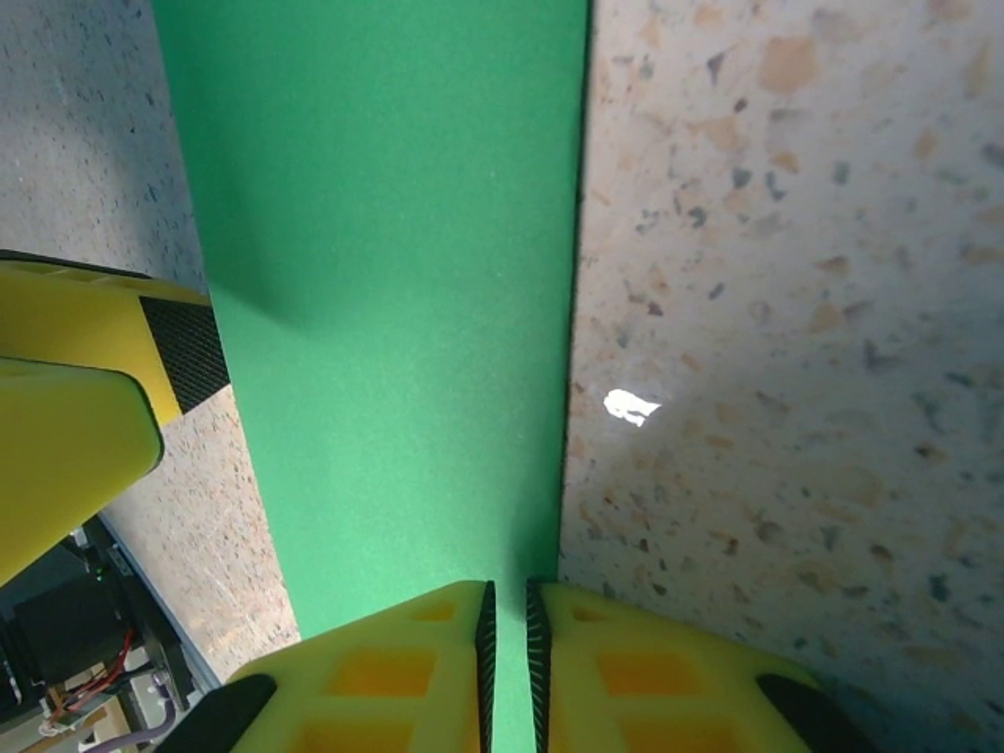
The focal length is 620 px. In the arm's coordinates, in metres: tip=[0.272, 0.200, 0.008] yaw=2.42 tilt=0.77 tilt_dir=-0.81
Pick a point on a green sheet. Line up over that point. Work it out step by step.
Green sheet: at (381, 149)
Going straight down, the gripper lands at: (519, 606)
Gap right in the image ≈ -0.024 m
Gap up in the image ≈ 0.065 m
Image right, in the arm's axes = (cos(yaw), sin(yaw)) = (cos(2.42), sin(2.42)) = (-0.751, 0.661)
Image up, in the arm's axes = (-sin(yaw), cos(yaw)) = (-0.661, -0.751)
Move = gap right · image right + gap up · image up = -0.024 · (-0.751, 0.661) + 0.065 · (-0.661, -0.751) = (-0.025, -0.065) m
Goal = tip + move = (0.272, 0.200) + (-0.025, -0.065) = (0.247, 0.135) m
Distance to move = √((-0.025)² + (-0.065)²) = 0.070 m
Lined up before the move (within 0.02 m)? 0.070 ≥ 0.02, so no
